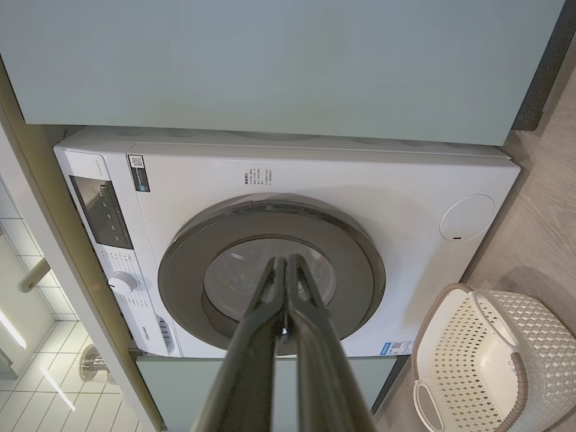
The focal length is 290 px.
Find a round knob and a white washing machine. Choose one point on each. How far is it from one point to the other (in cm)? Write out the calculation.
Round knob: pixel (123, 284), depth ≈ 64.6 cm
White washing machine: pixel (203, 201), depth ≈ 53.4 cm
Gap in the image plane ≈ 27.7 cm
Depth gap = 64.6 − 53.4 = 11.2 cm
Total distance = √(gap in the image plane² + depth gap²) = √(27.7² + 11.2²) = 29.9 cm
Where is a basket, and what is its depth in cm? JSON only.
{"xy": [502, 365], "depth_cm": 59.4}
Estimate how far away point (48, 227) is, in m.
0.544
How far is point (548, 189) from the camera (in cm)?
50.8
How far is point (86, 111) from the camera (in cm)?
45.7
